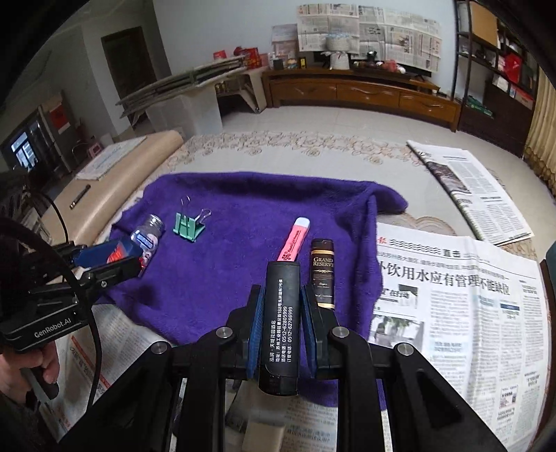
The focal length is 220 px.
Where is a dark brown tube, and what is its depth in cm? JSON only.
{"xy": [322, 275], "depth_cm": 18.9}
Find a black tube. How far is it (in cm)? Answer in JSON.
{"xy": [279, 313], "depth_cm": 10.8}
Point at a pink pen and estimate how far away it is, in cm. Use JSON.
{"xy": [295, 240], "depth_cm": 21.6}
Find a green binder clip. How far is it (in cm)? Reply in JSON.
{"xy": [189, 224], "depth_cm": 24.6}
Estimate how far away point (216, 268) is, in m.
0.22
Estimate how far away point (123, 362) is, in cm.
15.8
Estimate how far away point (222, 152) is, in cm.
40.4
